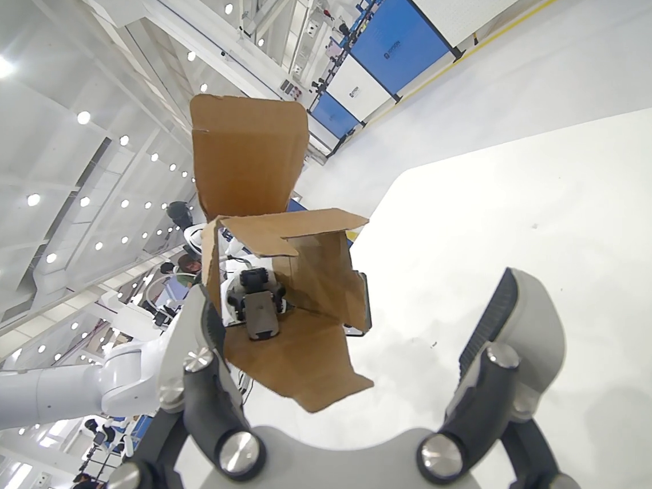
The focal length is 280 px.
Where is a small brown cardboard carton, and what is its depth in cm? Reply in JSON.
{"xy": [259, 140], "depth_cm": 17.6}
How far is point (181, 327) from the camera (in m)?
0.100
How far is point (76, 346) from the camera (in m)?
5.090
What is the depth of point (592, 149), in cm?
35.1
